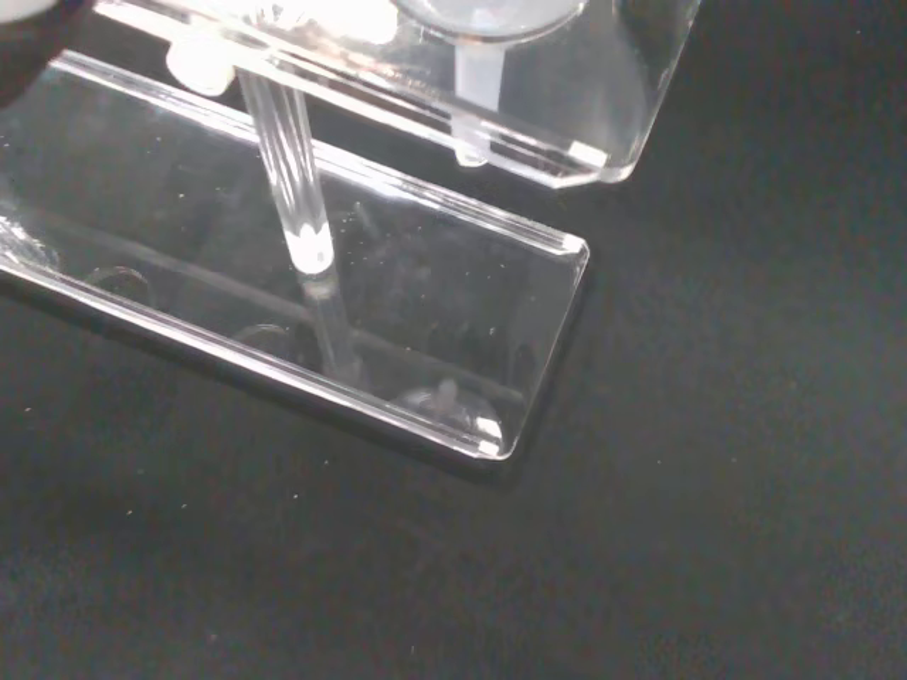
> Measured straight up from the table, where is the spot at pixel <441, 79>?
Its height is 176mm.
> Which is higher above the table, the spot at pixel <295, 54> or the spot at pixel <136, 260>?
The spot at pixel <295, 54> is higher.
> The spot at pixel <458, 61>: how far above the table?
Its height is 176mm.
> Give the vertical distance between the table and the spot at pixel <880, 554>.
It's 0mm up.
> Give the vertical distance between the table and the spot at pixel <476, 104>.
It's 175mm up.
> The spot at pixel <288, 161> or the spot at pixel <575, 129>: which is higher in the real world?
The spot at pixel <575, 129> is higher.
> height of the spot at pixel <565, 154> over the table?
It's 175mm up.
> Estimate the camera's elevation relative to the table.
The camera is at 307mm.
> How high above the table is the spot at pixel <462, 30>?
Its height is 178mm.
